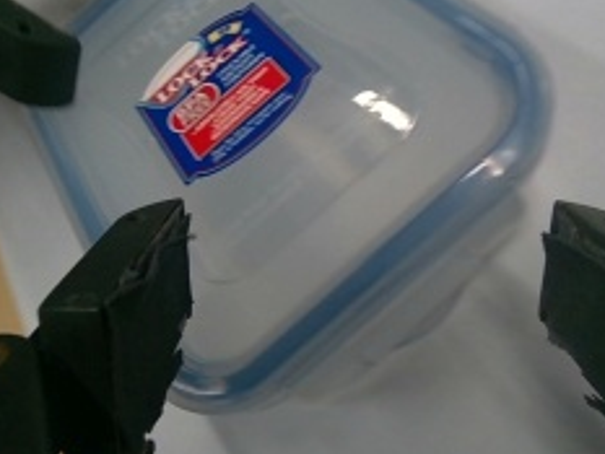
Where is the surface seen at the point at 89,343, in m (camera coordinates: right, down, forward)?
(-0.022, 0.012, 0.058)

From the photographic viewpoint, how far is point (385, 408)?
0.450 feet

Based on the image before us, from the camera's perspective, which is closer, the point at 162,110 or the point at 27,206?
the point at 162,110

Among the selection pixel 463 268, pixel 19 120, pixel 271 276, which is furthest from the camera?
pixel 19 120

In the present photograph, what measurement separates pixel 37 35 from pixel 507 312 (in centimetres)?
12.6

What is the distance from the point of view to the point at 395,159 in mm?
91

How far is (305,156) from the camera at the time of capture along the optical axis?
9.9 centimetres

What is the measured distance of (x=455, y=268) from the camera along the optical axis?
14.1cm

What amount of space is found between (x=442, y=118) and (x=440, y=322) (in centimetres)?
6.4

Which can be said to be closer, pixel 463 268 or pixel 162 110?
pixel 162 110

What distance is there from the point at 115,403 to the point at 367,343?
9.2 cm

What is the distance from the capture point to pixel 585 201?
0.440 ft

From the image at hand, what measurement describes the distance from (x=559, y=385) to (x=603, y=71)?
81 millimetres

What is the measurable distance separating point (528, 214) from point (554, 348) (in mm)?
33

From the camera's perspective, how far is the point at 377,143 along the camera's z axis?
0.309ft

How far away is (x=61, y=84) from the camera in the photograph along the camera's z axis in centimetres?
13.1

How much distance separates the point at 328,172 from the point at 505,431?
0.242 ft

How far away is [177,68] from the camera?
0.412 feet

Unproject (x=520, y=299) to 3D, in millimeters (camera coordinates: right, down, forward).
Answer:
(52, 17, 133)

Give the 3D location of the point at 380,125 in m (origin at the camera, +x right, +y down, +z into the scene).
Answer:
(0.013, -0.017, 0.095)

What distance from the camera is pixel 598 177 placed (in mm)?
135

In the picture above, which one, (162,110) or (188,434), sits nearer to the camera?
(162,110)

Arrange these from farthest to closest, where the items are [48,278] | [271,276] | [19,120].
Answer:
1. [19,120]
2. [48,278]
3. [271,276]
